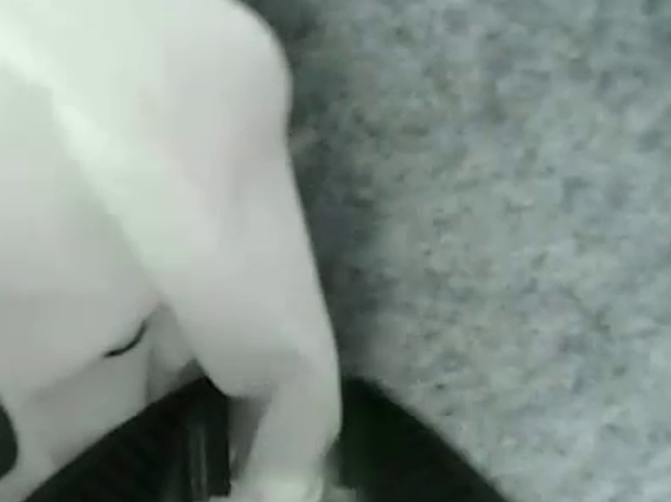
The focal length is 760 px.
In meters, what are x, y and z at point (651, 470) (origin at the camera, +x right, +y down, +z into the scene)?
(0.055, 0.039, 0.138)

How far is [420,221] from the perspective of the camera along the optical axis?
11.1 cm

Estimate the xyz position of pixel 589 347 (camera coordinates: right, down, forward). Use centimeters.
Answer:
(4.0, 1.5, 12.5)

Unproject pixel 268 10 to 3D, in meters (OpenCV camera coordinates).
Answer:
(-0.008, -0.030, 0.096)

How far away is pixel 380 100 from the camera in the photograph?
0.103m

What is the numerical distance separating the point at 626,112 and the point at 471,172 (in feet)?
0.071

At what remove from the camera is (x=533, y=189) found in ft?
0.365

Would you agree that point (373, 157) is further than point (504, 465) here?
No

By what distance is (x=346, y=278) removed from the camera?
114 mm

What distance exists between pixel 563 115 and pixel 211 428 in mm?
69

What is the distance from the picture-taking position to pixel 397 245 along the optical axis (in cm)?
11.3

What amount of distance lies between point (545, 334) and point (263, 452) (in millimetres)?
48

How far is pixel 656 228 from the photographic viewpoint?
0.382 feet

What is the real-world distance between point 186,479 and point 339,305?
0.035m

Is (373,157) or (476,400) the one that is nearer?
(373,157)

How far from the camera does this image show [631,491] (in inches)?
5.51

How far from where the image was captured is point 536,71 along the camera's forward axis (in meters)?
0.104

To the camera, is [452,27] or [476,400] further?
[476,400]

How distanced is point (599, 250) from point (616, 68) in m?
0.027

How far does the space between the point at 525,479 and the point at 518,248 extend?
0.046m

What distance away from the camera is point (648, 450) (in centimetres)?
13.6
